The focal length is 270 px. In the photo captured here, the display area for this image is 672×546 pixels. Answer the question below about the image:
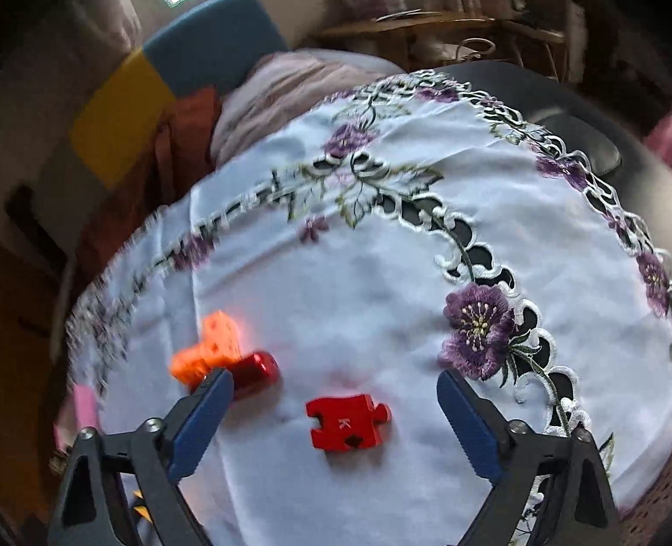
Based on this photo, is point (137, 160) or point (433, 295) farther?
point (137, 160)

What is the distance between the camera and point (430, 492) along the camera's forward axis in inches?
4.05

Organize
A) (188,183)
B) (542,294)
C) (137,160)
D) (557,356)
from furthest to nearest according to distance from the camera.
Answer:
(137,160), (188,183), (542,294), (557,356)

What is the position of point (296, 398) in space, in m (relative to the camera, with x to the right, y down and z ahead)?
(-0.026, 0.081, 0.158)

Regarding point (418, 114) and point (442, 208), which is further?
point (418, 114)

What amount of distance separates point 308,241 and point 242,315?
3.20 inches

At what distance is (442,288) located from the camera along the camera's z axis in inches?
6.38

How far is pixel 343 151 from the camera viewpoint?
0.263 metres

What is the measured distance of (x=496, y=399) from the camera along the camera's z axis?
11.8 cm

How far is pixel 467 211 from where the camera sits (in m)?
0.183

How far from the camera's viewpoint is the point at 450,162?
0.212 m

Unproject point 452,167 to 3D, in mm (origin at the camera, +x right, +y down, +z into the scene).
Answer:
(103, -96, 208)

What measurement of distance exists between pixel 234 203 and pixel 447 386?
0.910 ft

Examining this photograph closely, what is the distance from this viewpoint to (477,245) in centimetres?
16.8

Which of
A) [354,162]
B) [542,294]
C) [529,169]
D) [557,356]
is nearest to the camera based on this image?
[557,356]

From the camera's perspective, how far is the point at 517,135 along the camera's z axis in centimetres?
20.5

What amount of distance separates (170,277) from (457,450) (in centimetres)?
31.1

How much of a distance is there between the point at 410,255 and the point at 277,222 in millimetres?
126

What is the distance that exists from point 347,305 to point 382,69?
47.8cm

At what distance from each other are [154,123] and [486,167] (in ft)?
2.852

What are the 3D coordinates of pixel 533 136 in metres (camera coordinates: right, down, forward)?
(0.210, -0.153, 0.200)

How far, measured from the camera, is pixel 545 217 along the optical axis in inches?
6.19
